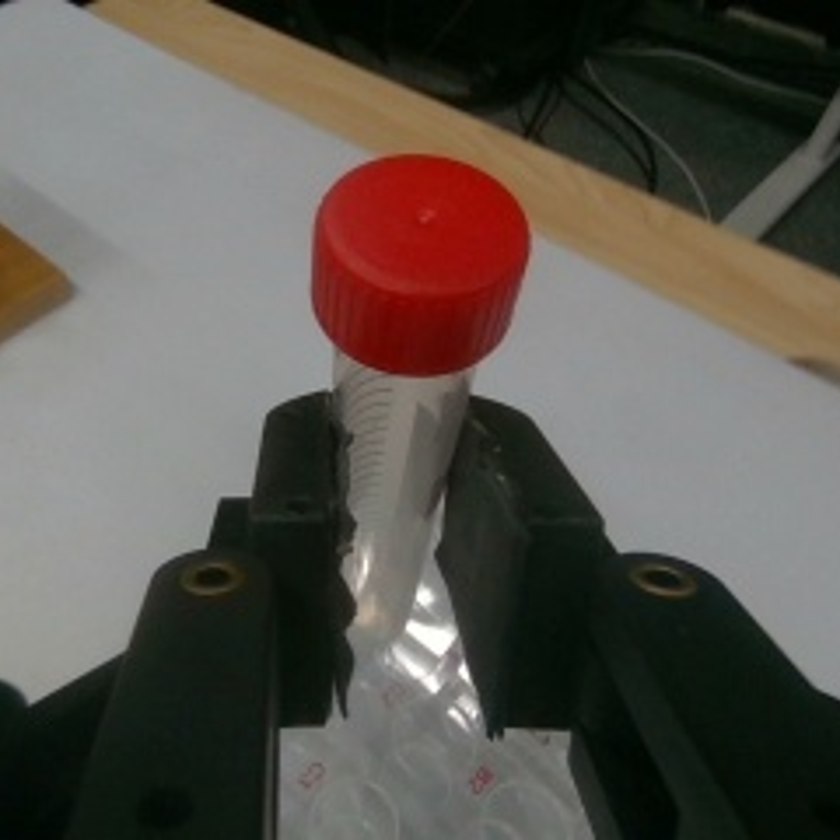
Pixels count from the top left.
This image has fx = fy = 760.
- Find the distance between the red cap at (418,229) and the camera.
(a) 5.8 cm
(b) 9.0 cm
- a
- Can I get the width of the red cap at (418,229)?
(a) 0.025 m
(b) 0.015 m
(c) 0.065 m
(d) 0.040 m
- b
